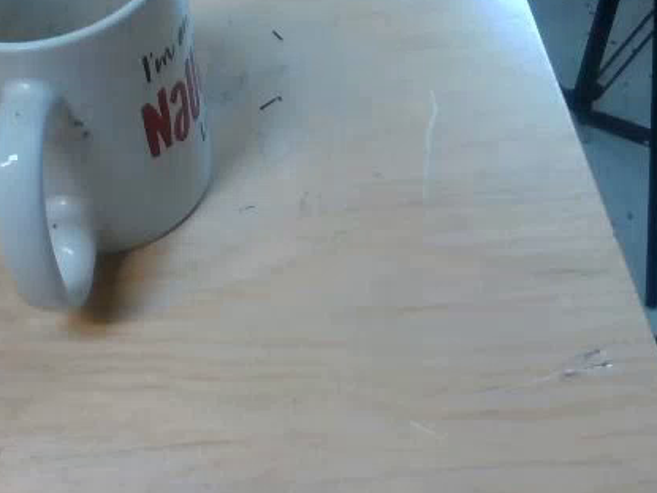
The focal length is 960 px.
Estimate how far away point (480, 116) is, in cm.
36.7
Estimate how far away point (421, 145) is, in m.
0.363
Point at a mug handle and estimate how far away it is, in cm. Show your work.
Location: (49, 257)
Edge pixels: (7, 84), (64, 307)
Size in pixels = sqrt((64 - 7)^2 + (307 - 84)^2) = 230 px
Real size: about 6.7 cm
Distance = focal length * real size / size in pixels = 960 * 6.7 / 230 = 28.0 cm
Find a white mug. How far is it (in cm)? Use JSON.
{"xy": [70, 72], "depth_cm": 27.8}
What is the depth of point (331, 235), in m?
0.346
